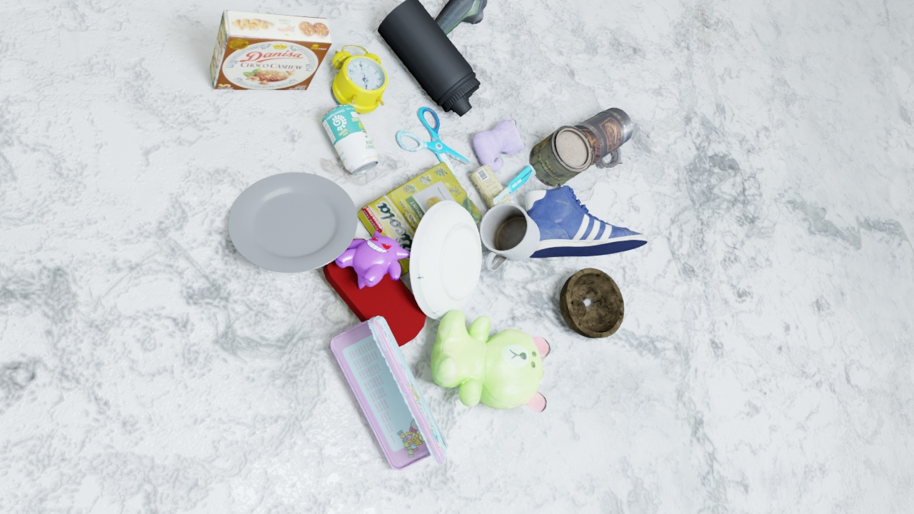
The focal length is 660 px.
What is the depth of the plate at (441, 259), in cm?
99.1
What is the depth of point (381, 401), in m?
0.843
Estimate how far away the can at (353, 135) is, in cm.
101.5
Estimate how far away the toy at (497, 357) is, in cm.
99.4
